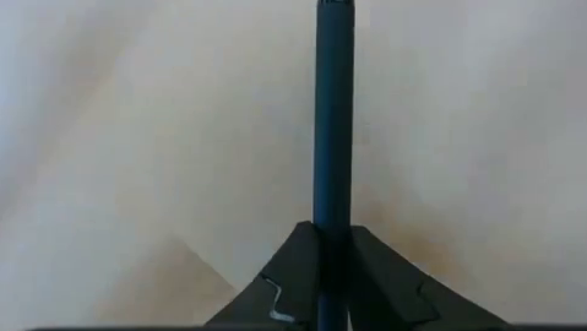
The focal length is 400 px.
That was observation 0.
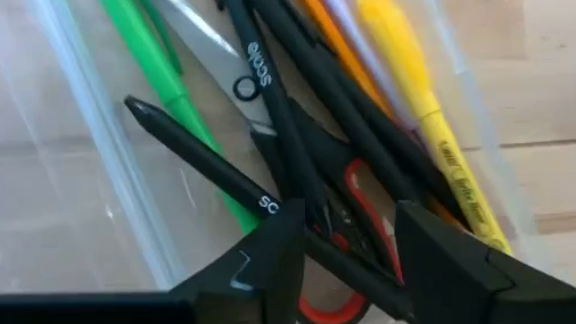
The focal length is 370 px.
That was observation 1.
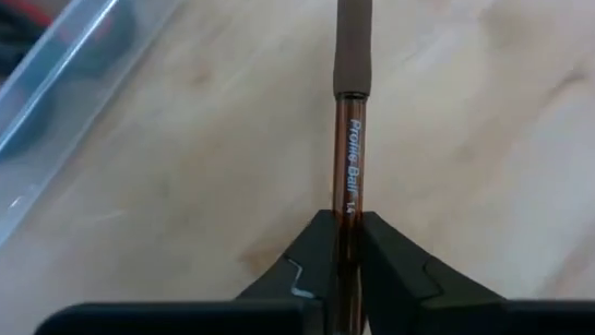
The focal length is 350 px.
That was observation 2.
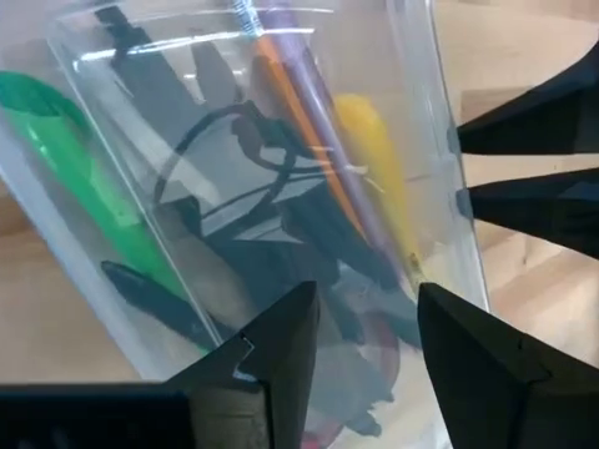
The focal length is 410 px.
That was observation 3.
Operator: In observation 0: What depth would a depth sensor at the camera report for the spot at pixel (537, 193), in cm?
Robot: 11.4 centimeters
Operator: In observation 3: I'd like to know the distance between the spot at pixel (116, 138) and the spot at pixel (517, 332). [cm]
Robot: 9.5 centimeters
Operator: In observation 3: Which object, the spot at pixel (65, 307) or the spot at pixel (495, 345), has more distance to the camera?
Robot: the spot at pixel (65, 307)
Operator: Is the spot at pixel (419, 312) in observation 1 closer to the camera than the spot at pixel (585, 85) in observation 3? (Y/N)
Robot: Y
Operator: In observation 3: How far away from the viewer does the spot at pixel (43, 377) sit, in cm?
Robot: 9.7 centimeters
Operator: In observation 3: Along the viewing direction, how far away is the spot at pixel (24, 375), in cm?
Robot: 9.5 centimeters
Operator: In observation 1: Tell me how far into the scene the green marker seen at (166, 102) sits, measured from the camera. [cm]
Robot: 15.3 centimeters
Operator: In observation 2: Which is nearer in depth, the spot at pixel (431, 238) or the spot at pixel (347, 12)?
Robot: the spot at pixel (347, 12)
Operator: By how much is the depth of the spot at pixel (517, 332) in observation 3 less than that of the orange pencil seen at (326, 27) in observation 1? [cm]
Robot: 9.0 centimeters
